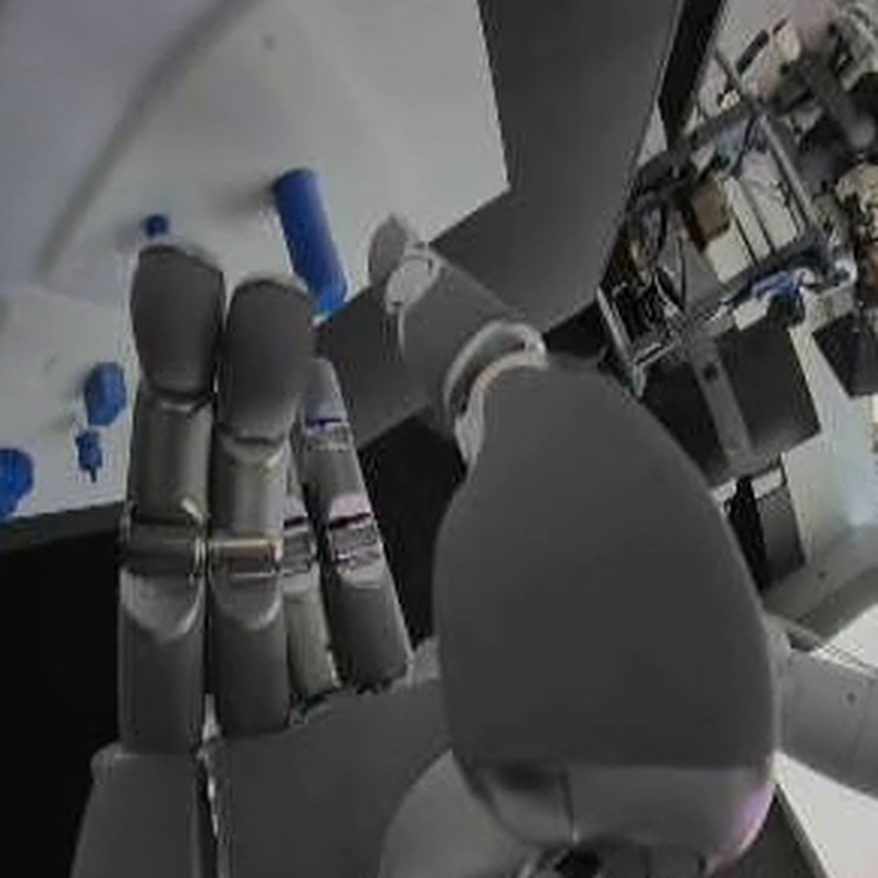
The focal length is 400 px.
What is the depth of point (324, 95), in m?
0.110
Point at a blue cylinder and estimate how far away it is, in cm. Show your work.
Location: (294, 194)
Opposite edges: (291, 174), (329, 310)
Size in the image = √((329 − 291)² + (310 − 174)²) = 141 px
Physical size ≈ 4.4 cm
Depth = focal length × physical size ÷ size in the image = 400 × 4.4 ÷ 141 = 12.5 cm
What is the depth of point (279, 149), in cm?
11.9
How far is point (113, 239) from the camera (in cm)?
10.8
